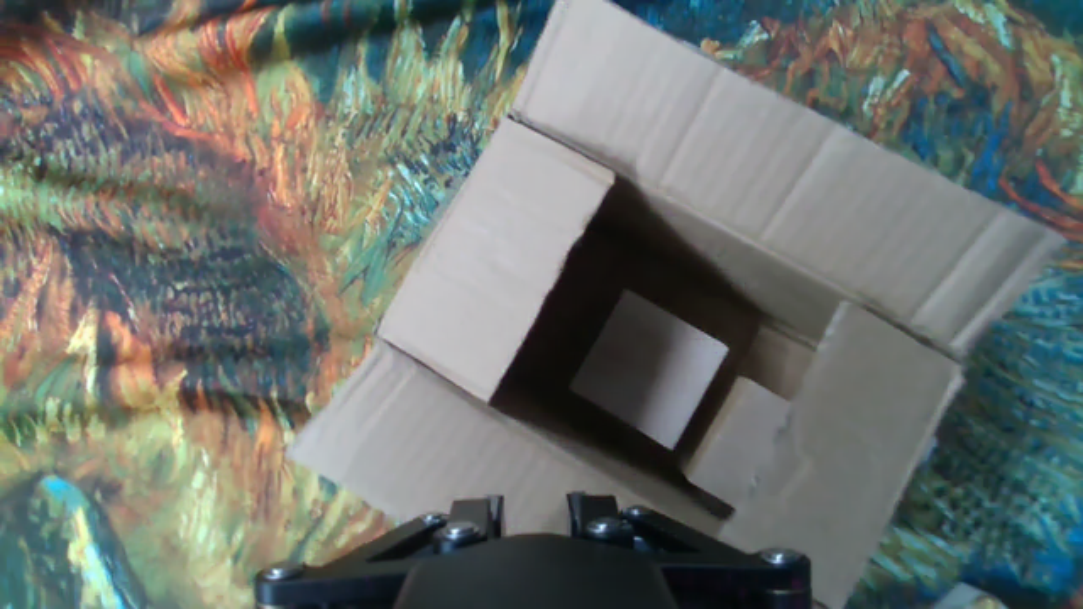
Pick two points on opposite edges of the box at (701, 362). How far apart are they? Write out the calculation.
Physical size ≈ 20.1 cm
Edges: (447, 210), (904, 484)
Size in the image = √((904 - 447)² + (484 - 210)²) = 533 px
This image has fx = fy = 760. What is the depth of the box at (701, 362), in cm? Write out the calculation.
Distance = focal length · physical size / size in the image = 760 · 20.1 / 533 = 28.7 cm
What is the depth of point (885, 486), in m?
0.282
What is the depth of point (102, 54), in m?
0.466
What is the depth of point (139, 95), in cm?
46.3
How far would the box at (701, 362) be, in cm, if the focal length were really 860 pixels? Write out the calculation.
Distance = focal length · physical size / size in the image = 860 · 20.1 / 533 = 32.4 cm
